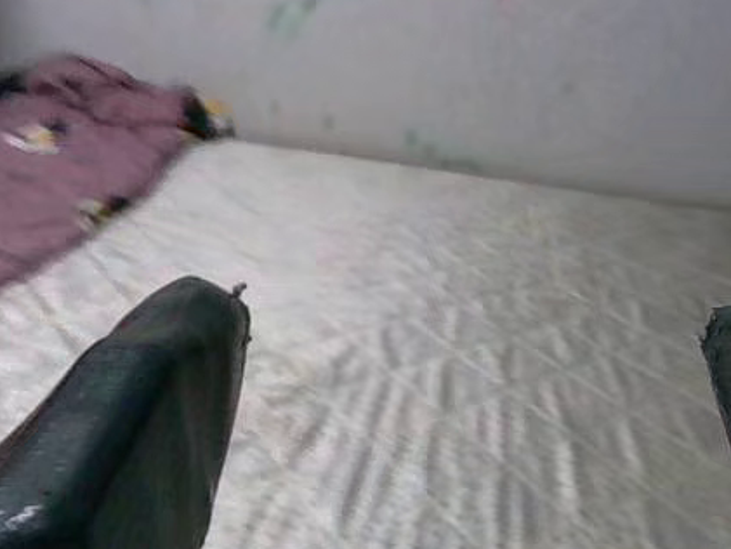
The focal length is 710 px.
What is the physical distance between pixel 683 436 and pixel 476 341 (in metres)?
0.268

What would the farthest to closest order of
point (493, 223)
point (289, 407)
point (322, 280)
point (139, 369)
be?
1. point (493, 223)
2. point (322, 280)
3. point (289, 407)
4. point (139, 369)

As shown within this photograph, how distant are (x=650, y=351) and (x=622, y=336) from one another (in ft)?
0.146

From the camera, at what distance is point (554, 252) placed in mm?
1150

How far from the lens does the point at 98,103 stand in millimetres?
1475

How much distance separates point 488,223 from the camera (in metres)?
1.237

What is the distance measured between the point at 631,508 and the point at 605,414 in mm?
141

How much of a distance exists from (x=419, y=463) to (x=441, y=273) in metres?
0.417

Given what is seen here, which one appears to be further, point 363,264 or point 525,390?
point 363,264

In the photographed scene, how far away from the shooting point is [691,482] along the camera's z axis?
67.2 centimetres

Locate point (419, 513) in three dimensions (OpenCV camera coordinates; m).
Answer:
(0.048, 0.213, 0.617)

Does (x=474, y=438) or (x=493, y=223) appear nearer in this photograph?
(x=474, y=438)

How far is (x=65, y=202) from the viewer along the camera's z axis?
1114mm

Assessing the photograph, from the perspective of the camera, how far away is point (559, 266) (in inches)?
43.43

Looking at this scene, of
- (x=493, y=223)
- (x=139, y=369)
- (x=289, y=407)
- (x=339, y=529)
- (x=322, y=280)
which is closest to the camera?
(x=139, y=369)

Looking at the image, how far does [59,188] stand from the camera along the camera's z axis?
3.788 feet

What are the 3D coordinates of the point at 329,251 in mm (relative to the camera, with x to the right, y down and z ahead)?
(-54, -33, 1085)

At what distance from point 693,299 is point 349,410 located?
60.0cm

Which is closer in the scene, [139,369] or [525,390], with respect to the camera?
[139,369]

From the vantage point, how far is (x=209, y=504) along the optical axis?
0.295 ft

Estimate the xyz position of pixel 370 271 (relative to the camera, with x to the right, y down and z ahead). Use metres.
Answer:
(0.009, -0.001, 1.034)

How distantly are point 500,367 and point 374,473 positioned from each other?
0.243 m

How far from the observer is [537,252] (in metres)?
1.145
